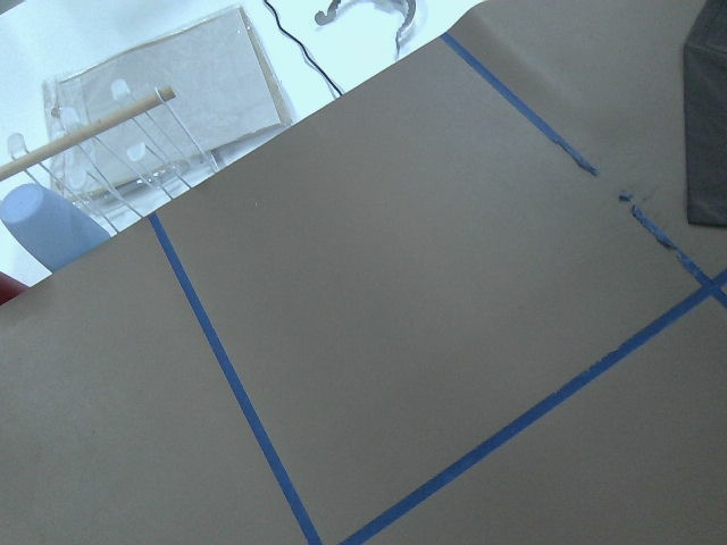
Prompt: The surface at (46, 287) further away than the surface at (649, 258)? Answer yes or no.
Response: Yes.

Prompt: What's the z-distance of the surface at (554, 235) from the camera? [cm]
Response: 50.3 cm.

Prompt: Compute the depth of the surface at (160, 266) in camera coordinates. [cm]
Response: 56.5 cm.

